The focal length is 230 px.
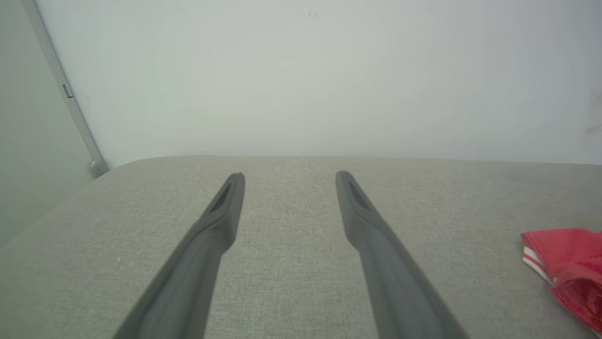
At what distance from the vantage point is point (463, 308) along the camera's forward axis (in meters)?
0.189

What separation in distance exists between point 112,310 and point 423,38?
2.192 ft

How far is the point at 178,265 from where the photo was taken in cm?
6.4

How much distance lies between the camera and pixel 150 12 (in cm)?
51.6

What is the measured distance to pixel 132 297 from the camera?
20.0 cm

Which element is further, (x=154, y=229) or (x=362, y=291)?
(x=154, y=229)

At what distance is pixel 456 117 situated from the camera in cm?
57.3

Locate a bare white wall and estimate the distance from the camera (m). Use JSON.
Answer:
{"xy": [301, 70], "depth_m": 0.552}

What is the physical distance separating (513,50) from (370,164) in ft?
1.437

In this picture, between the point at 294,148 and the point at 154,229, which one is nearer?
the point at 154,229

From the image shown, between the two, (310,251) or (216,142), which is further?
(216,142)

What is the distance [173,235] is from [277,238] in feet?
0.402

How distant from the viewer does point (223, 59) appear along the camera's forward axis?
21.82 inches

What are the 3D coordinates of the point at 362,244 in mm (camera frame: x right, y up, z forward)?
(20, -28, 77)

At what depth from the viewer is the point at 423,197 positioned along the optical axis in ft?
1.047

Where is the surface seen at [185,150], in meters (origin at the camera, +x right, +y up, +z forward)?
(-0.351, 0.033, 0.689)

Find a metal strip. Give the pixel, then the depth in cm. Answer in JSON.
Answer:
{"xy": [78, 118], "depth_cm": 65.0}

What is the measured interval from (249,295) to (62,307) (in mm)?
172

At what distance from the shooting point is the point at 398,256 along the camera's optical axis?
65 mm
